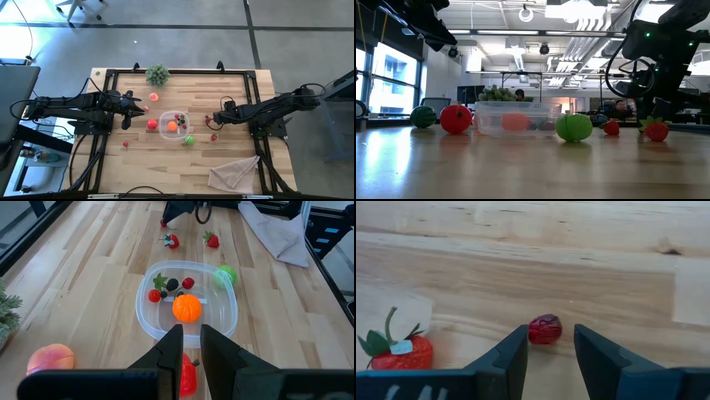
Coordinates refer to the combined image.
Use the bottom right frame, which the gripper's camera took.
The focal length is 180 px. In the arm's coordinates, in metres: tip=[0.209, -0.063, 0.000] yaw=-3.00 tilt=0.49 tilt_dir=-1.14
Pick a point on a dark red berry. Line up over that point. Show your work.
Dark red berry: pixel (545, 329)
Where the gripper would land: (554, 331)
Gap right in the image: about -0.006 m
Gap up in the image: about 0.002 m
Image right, in the arm's axes = (cos(yaw), sin(yaw)) = (cos(-3.00), sin(-3.00)) = (-0.990, -0.141)
Image up, in the arm's axes = (-sin(yaw), cos(yaw)) = (0.141, -0.990)
Move = gap right * image right + gap up * image up = -0.006 * (-0.990, -0.141) + 0.002 * (0.141, -0.990) = (0.006, -0.001) m
Goal = tip + move = (0.209, -0.063) + (0.006, -0.001) = (0.215, -0.064) m
Distance to move = sqrt(0.006^2 + (-0.001)^2) = 0.006 m
Lined up before moving (within 0.02 m)? 0.006 < 0.02, so yes
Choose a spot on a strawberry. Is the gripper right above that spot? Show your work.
Strawberry: pixel (397, 353)
Where the gripper would land: (554, 331)
Gap right in the image: about -0.090 m
Gap up in the image: about -0.012 m
Image right, in the arm's axes = (cos(yaw), sin(yaw)) = (cos(-3.00), sin(-3.00)) = (-0.990, -0.141)
Image up, in the arm's axes = (-sin(yaw), cos(yaw)) = (0.141, -0.990)
Move = gap right * image right + gap up * image up = -0.090 * (-0.990, -0.141) + (-0.012) * (0.141, -0.990) = (0.087, 0.025) m
Goal = tip + move = (0.209, -0.063) + (0.087, 0.025) = (0.296, -0.038) m
Distance to move = sqrt(0.087^2 + 0.025^2) = 0.091 m
Lined up (within 0.02 m)? 0.091 >= 0.02, so no
